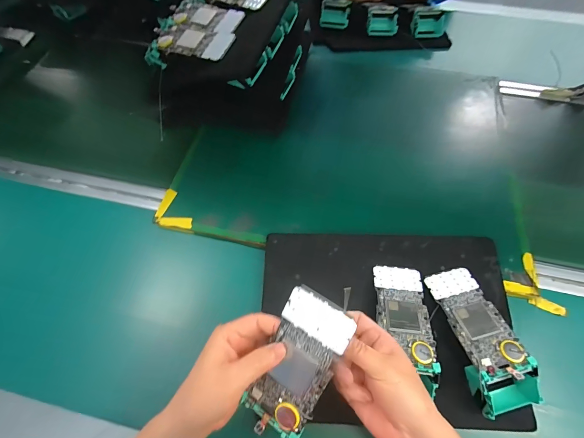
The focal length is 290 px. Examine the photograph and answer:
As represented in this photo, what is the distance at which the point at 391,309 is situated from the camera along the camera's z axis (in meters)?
0.376

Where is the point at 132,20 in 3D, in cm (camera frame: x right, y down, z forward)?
(-42.5, -53.1, 76.1)

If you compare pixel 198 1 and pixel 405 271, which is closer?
pixel 405 271

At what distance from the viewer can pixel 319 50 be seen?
724 mm

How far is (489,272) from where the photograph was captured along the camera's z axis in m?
0.418

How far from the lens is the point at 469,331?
0.358m

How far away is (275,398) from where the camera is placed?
277 millimetres

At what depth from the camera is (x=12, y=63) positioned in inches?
27.65

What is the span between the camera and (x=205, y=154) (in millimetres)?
549

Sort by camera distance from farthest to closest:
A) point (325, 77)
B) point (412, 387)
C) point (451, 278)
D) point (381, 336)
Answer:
point (325, 77)
point (451, 278)
point (381, 336)
point (412, 387)

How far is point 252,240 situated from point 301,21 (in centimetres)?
48.0

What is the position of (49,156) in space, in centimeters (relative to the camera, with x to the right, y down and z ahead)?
(-51.1, -13.1, 60.2)

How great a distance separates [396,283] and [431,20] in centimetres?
69.6

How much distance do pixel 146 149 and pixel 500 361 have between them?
732mm

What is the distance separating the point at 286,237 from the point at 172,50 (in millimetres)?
391

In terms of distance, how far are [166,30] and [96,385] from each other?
150.1 centimetres

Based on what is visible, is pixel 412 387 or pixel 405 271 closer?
pixel 412 387

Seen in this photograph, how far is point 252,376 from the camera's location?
0.253 metres

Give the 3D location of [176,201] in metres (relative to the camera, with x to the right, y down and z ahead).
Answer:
(-0.202, -0.031, 0.501)

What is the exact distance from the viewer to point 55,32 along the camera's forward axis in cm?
81.3

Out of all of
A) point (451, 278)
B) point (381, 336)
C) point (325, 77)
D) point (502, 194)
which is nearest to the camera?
point (381, 336)

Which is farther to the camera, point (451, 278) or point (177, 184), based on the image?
point (177, 184)

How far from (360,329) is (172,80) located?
1.842ft
